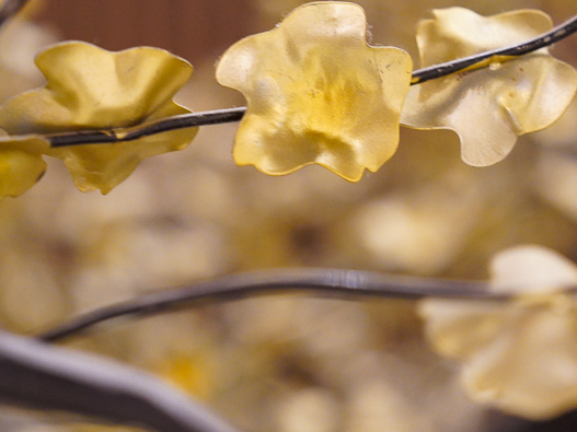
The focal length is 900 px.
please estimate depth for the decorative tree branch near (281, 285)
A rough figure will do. From the viewpoint of this photo, the decorative tree branch near (281, 285) is 20 cm away.
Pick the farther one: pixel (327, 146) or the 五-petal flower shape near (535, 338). As for pixel (327, 146) and the 五-petal flower shape near (535, 338), the farther away is the 五-petal flower shape near (535, 338).
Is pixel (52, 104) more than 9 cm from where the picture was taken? Yep.
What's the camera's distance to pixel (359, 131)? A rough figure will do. Pixel (359, 131) is at a depth of 14 cm.
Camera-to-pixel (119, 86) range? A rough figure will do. Pixel (119, 86) appears at a camera distance of 14 cm.
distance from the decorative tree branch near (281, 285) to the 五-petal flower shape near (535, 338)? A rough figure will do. Straight-line distance, the decorative tree branch near (281, 285) to the 五-petal flower shape near (535, 338): 6 cm.
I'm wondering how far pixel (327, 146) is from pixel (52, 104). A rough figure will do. Taking depth into account, pixel (52, 104) and pixel (327, 146) are 4 cm apart.
